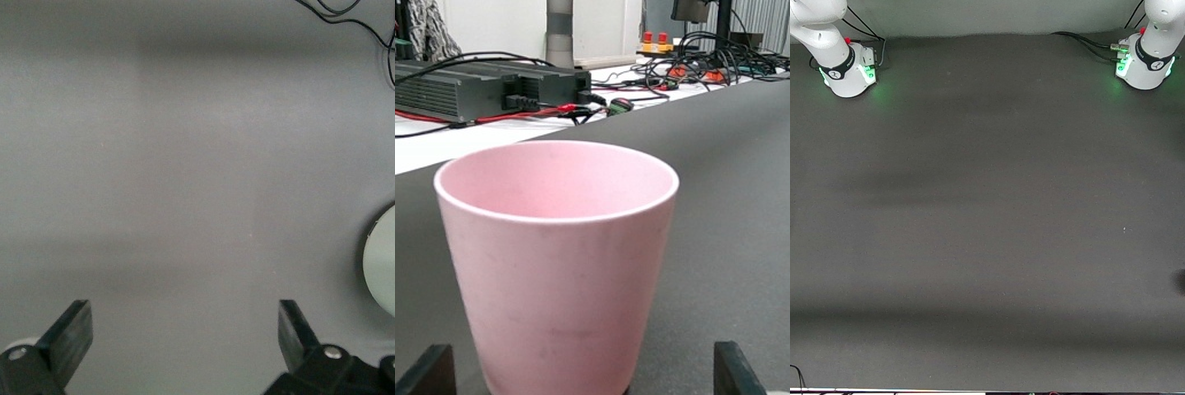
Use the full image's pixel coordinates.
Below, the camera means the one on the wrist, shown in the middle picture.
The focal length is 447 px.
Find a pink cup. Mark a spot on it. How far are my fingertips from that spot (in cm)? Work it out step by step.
Where the fingertips would meet: at (586, 373), depth ≈ 16.4 cm
Pink cup: at (555, 269), depth ≈ 11.5 cm
Forward = object depth - fingertip depth = 11.5 - 16.4 = -4.9 cm
Right of the fingertips ≈ -0.5 cm
Down from the fingertips ≈ -4.6 cm
Total distance = sqrt(forward^2 + right^2 + down^2) = sqrt((-4.9)^2 + (-0.5)^2 + (-4.6)^2) = 6.7 cm
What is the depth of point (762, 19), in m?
2.699
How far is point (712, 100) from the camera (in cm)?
83.1
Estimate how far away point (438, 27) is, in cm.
159.1
